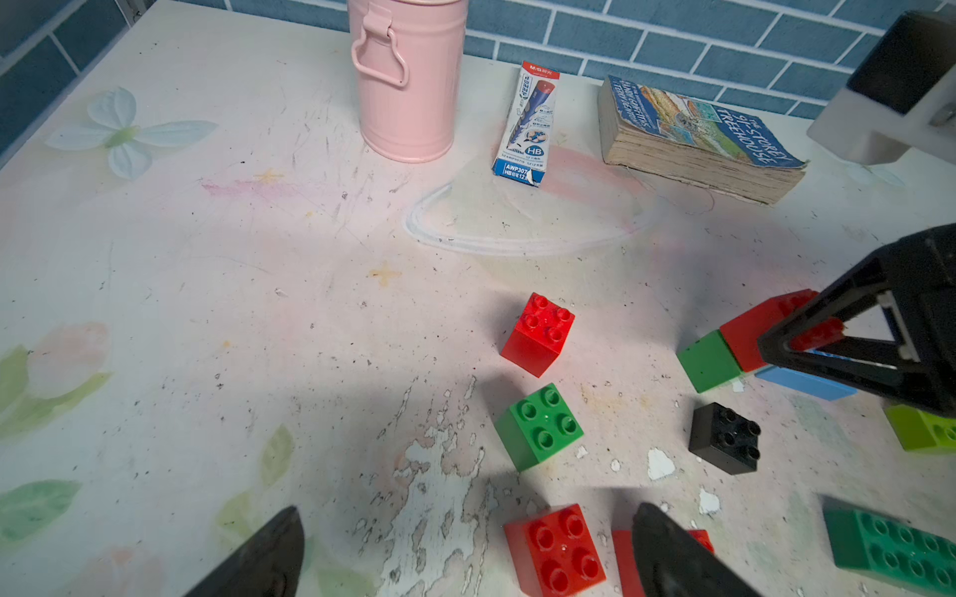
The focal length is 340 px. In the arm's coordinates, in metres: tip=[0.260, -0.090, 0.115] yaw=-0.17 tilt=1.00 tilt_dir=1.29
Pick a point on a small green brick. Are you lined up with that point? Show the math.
Small green brick: at (536, 428)
Where the gripper would land if lowered vertically: (431, 517)
Offset right in the picture ≈ 0.051 m
Offset up in the picture ≈ 0.039 m
Picture right, in the arm's axes = (cos(yaw), sin(yaw)) = (cos(-0.17), sin(-0.17)) = (0.986, -0.169)
Picture up, in the arm's axes = (-sin(yaw), cos(yaw)) = (0.169, 0.986)
Move = offset right * picture right + offset up * picture up = 0.051 * (0.986, -0.169) + 0.039 * (0.169, 0.986) = (0.057, 0.030) m
New position = tip + move = (0.260, -0.090) + (0.057, 0.030) = (0.317, -0.060) m
Length of the move = sqrt(0.057^2 + 0.030^2) = 0.064 m
Lined up (within 0.02 m)? 0.064 >= 0.02, so no
